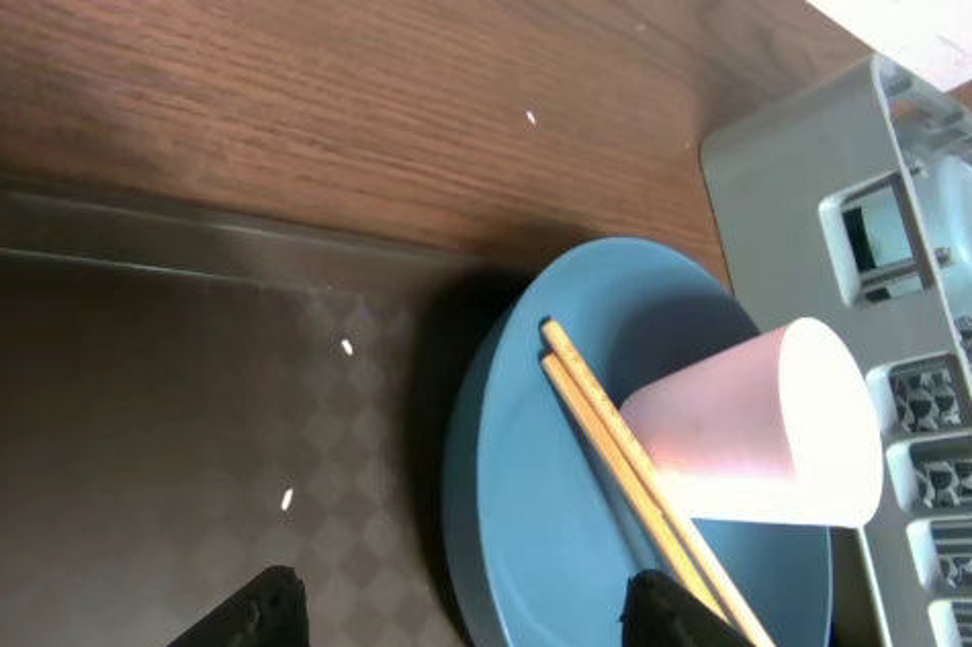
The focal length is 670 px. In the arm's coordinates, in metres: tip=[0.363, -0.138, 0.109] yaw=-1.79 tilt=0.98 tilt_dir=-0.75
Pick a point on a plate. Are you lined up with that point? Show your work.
Plate: at (547, 545)
Where the gripper would land if lowered straight down: (203, 599)
Error right in the picture ~ 0.127 m
Error up in the picture ~ 0.022 m
Picture right, in the arm's axes = (cos(yaw), sin(yaw)) = (cos(-1.79), sin(-1.79)) = (-0.217, -0.976)
Picture up, in the arm's axes = (-sin(yaw), cos(yaw)) = (0.976, -0.217)
Move = error right * picture right + error up * picture up = 0.127 * (-0.217, -0.976) + 0.022 * (0.976, -0.217) = (-0.006, -0.129) m
Goal = tip + move = (0.363, -0.138) + (-0.006, -0.129) = (0.357, -0.267) m
Length of the move = sqrt((-0.006)**2 + (-0.129)**2) = 0.129 m
Lined up (within 0.02 m)? 0.129 >= 0.02, so no
